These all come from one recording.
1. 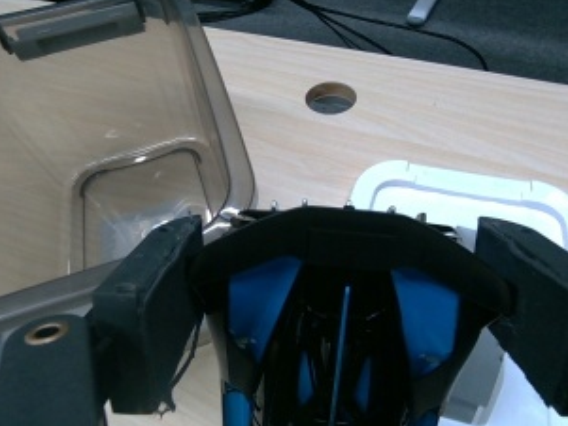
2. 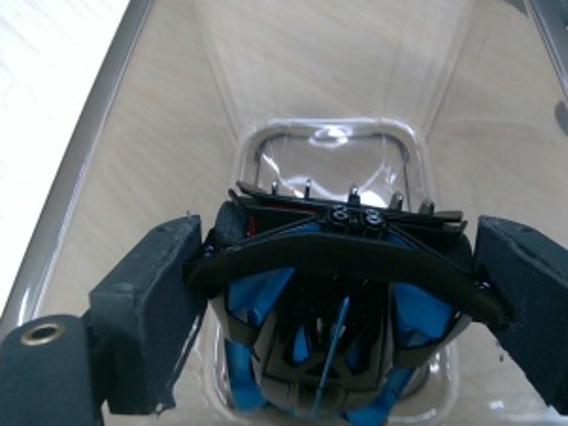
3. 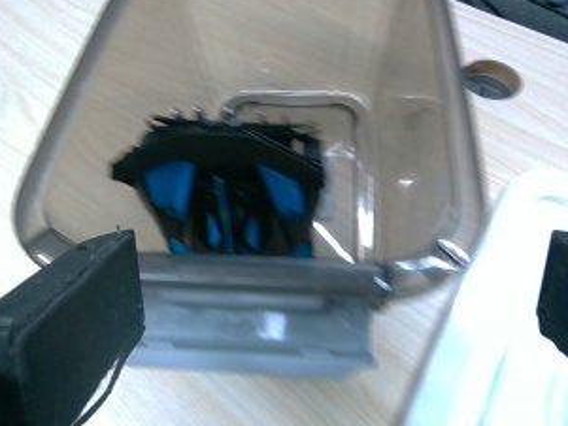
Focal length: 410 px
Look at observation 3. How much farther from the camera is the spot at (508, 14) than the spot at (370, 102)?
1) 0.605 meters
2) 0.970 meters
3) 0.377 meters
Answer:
2) 0.970 meters
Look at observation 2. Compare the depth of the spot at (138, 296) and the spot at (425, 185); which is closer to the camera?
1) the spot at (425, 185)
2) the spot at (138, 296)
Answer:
2) the spot at (138, 296)
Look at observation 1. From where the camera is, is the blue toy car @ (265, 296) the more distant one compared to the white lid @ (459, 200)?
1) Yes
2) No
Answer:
2) No
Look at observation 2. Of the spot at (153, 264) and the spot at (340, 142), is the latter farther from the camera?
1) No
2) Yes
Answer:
2) Yes
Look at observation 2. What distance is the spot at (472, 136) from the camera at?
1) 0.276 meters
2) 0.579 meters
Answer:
1) 0.276 meters
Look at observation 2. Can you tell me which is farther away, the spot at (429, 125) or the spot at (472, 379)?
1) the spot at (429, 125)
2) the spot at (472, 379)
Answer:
1) the spot at (429, 125)
